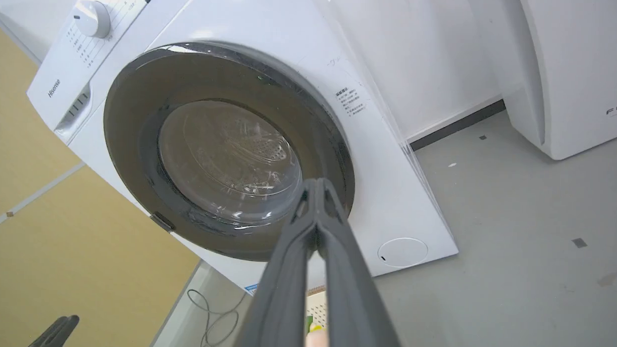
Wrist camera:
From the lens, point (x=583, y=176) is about 0.53 m away.
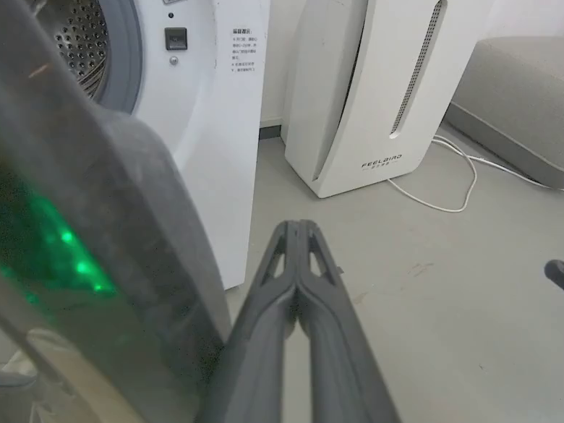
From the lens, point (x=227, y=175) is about 0.48 m away.
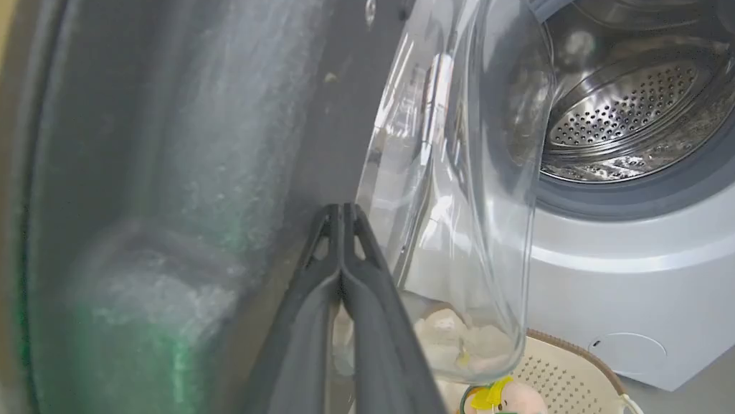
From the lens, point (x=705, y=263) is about 0.47 m away.
